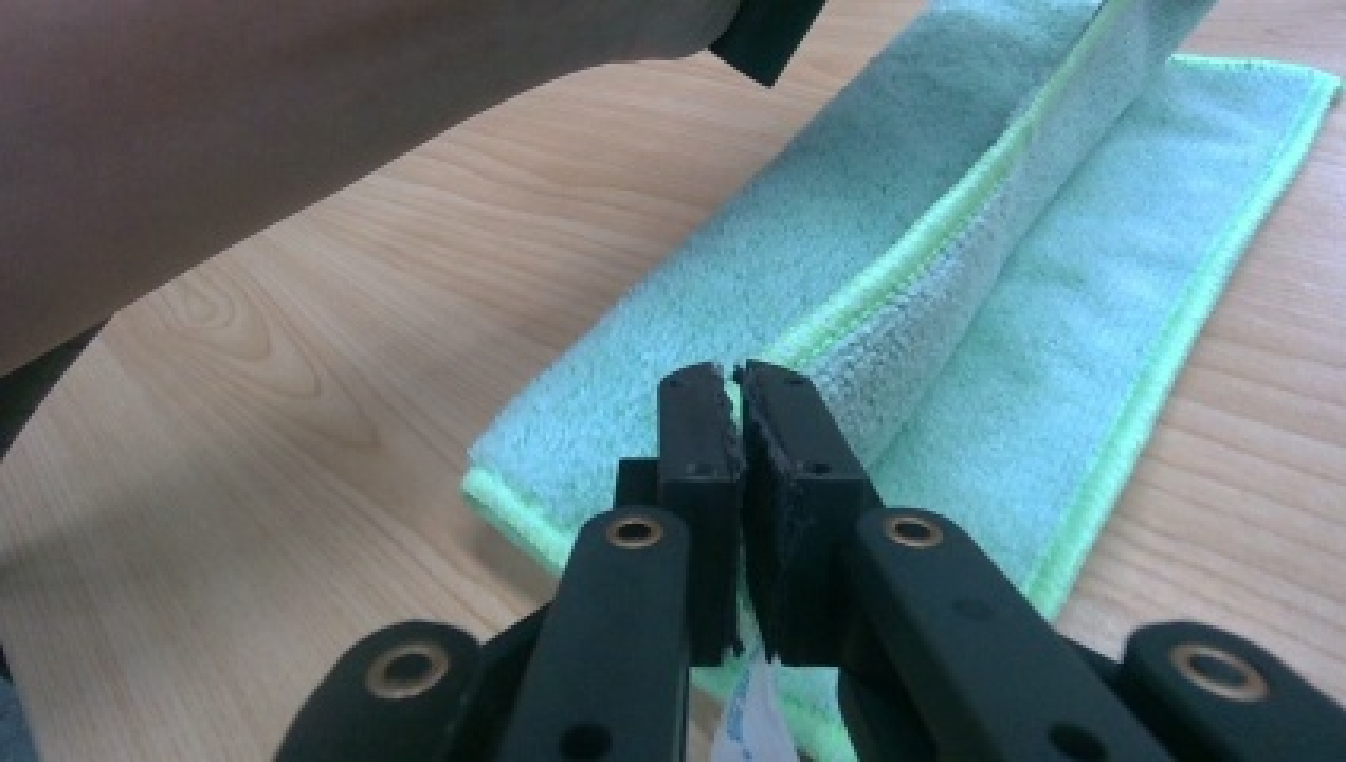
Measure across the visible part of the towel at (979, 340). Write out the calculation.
True span ≈ 11.4 cm
Edge pixels: (727, 204), (1148, 432)
Apparent span = √((1148 − 727)² + (432 − 204)²) = 479 px
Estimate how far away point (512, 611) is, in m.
0.153
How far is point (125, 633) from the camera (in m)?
0.175
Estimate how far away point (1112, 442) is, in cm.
14.5
